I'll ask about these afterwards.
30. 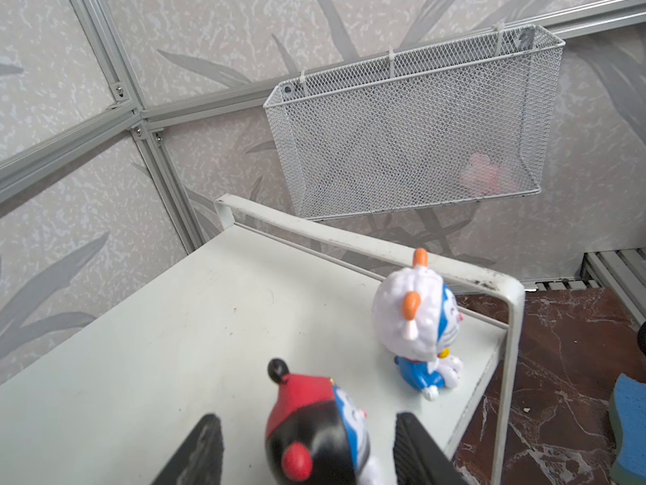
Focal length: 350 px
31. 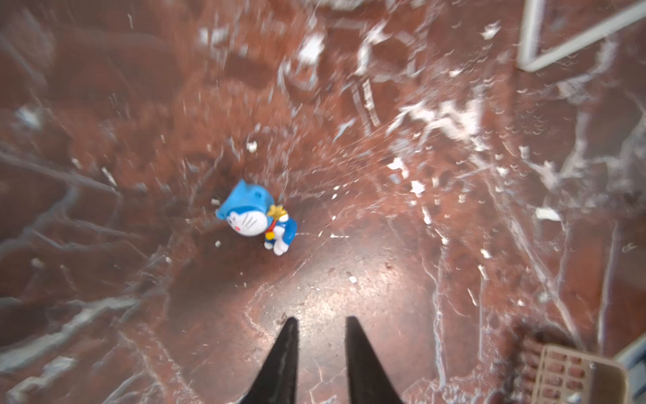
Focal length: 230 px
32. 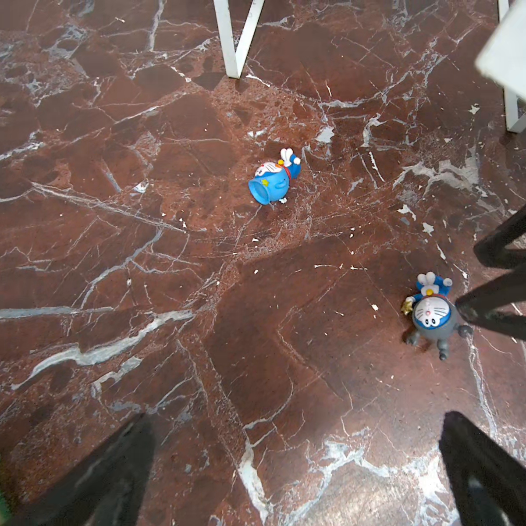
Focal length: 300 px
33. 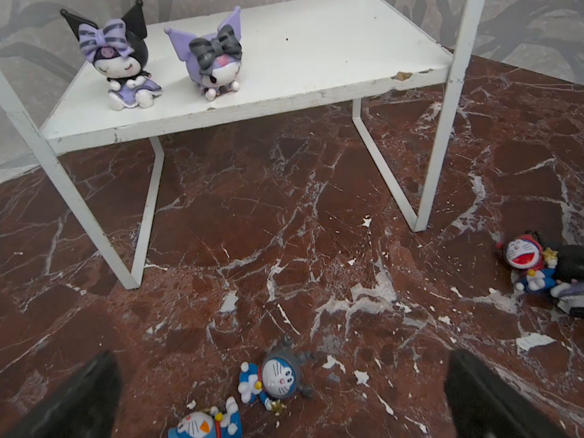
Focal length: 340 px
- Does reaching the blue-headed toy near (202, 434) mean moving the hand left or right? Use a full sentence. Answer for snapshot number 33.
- The blue-headed toy near (202, 434) lies to the gripper's left.
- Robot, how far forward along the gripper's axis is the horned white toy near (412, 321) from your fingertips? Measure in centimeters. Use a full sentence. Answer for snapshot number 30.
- Along the tool axis, the horned white toy near (412, 321) sits beyond the tool tip by 2.5 cm.
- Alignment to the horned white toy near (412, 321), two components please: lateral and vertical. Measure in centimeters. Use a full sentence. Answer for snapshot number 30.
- The alignment correction needed for the horned white toy near (412, 321) in the gripper's frame is 3.3 cm to the right and 1.5 cm up.
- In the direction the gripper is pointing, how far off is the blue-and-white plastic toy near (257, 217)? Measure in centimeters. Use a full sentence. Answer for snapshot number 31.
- For the fingertips to be even with the blue-and-white plastic toy near (257, 217), the arm must advance 5.0 cm.
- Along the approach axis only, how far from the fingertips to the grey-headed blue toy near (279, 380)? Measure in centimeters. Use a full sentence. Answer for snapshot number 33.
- For the fingertips to be even with the grey-headed blue toy near (279, 380), the arm must advance 8.6 cm.
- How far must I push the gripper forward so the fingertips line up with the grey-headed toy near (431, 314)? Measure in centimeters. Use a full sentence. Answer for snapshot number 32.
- The forward offset of the grey-headed toy near (431, 314) from the gripper's fingertips along the approach axis is 10.7 cm.
